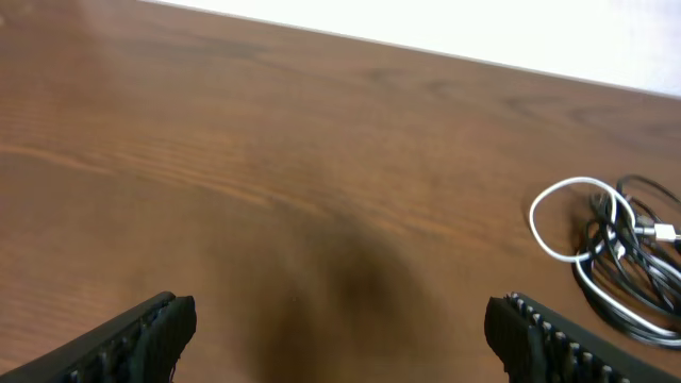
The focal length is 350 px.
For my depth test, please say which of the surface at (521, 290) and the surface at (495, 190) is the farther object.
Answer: The surface at (495, 190)
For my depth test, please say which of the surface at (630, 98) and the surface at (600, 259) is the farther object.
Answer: The surface at (630, 98)
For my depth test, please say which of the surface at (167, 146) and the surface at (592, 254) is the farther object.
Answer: The surface at (167, 146)
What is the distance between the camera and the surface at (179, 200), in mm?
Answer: Approximately 322 mm
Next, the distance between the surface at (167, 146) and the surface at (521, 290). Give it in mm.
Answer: Approximately 372 mm
